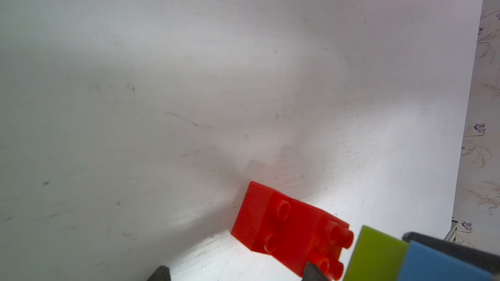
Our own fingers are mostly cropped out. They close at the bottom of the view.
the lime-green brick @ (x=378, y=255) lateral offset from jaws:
2.6 in to the right.
